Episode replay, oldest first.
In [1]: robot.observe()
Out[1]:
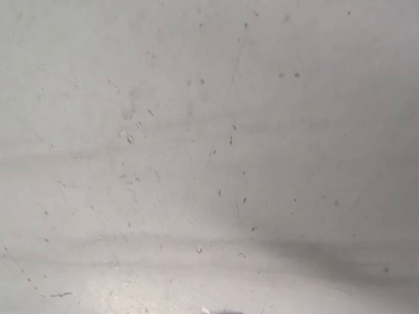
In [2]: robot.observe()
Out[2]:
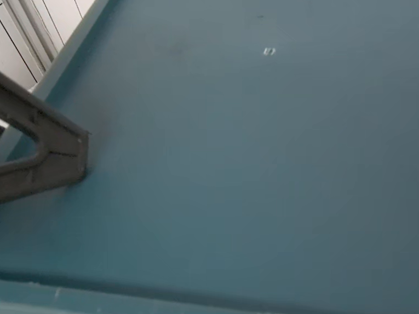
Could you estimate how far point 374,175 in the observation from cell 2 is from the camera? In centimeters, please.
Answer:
About 9.9 cm.
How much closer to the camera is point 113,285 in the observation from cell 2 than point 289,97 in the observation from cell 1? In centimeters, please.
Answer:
7.5 cm.
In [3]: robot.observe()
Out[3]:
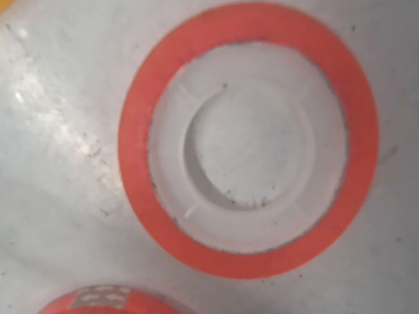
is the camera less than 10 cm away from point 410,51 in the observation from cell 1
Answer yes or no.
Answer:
No.
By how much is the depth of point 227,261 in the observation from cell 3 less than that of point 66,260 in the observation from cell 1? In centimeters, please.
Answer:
11.6 cm.
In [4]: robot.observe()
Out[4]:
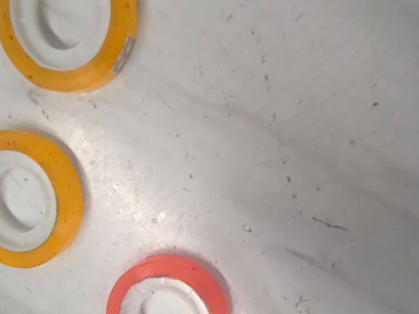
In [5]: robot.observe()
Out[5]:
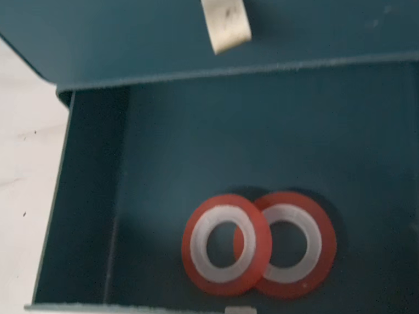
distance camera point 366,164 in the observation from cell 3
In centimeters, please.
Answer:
About 8.0 cm.
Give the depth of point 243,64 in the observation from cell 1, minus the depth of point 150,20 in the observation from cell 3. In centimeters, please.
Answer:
9.7 cm.
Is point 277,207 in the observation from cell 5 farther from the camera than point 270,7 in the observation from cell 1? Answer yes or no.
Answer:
Yes.
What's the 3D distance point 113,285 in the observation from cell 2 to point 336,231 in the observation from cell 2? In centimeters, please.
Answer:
About 5.8 cm.
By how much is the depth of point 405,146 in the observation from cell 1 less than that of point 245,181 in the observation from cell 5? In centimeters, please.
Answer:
7.3 cm.
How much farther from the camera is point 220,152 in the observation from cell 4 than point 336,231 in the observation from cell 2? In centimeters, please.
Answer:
5.3 cm.
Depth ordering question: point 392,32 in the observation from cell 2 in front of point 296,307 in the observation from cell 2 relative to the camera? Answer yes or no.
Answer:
No.
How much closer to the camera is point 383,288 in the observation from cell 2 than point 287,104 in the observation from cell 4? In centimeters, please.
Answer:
5.8 cm.
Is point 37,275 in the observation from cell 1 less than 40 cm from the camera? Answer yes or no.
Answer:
Yes.
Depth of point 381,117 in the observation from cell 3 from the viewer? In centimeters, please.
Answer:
About 8.0 cm.
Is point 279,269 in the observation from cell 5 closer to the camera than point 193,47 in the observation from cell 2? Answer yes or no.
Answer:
No.
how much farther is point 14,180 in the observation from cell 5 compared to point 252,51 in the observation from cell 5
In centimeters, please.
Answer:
About 21.5 cm.
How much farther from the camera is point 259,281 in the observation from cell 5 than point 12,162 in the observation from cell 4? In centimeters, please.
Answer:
3.5 cm.
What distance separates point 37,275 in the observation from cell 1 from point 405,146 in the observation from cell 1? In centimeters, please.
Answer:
About 19.4 cm.
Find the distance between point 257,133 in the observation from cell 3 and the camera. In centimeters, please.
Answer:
About 8.1 cm.
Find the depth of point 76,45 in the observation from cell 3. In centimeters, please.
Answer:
About 7.7 cm.
